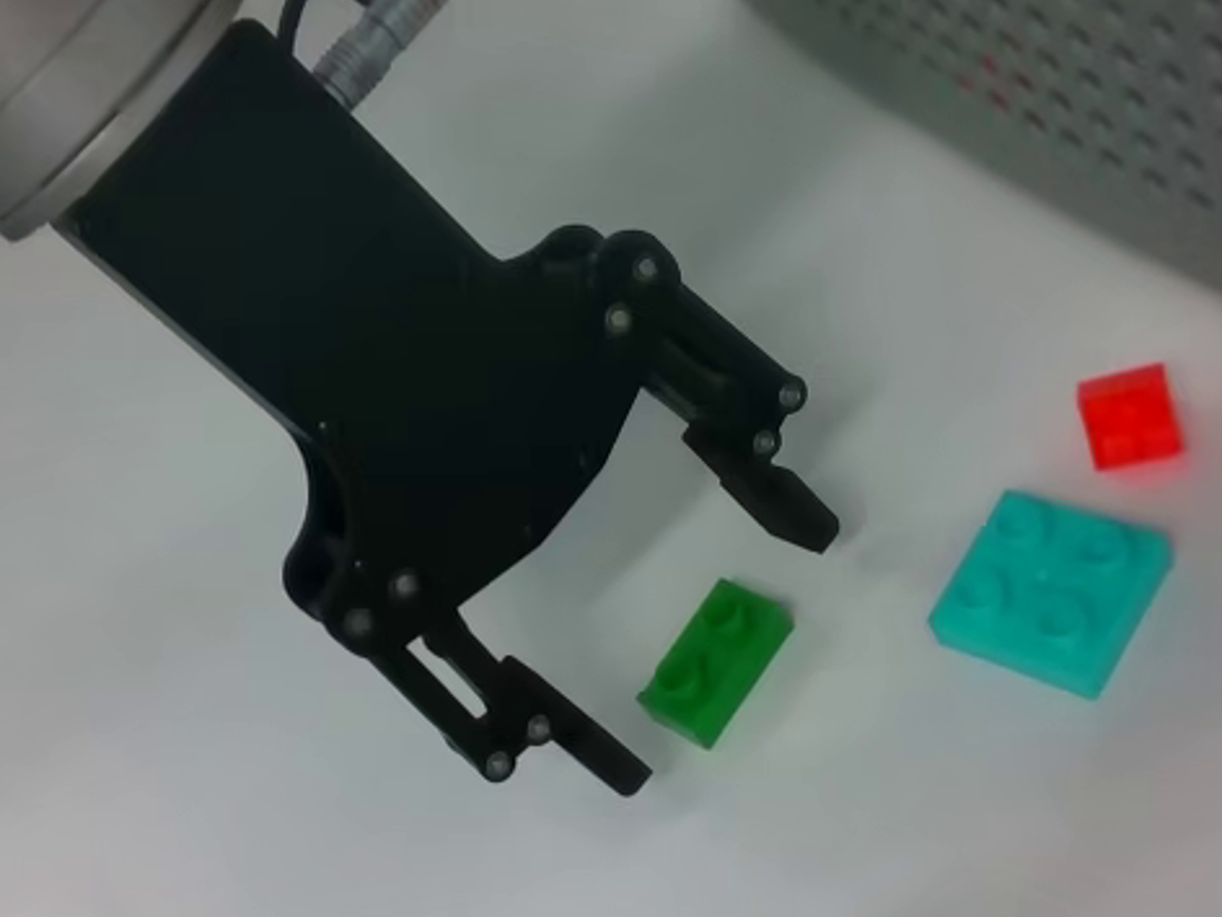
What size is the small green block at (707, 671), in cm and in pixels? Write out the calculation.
Physical size: about 3.2 cm
Endpoints: (670, 727), (761, 595)
Size in pixels = sqrt((761 - 670)^2 + (727 - 595)^2) = 160 px
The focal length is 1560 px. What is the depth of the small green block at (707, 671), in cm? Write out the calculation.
Distance = focal length * physical size / size in pixels = 1560 * 3.2 / 160 = 31.2 cm
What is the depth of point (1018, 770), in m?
0.279
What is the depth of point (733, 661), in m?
0.308
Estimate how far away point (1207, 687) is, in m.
0.271
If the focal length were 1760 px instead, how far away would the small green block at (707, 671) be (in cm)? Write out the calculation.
Distance = focal length * physical size / size in pixels = 1760 * 3.2 / 160 = 35.2 cm
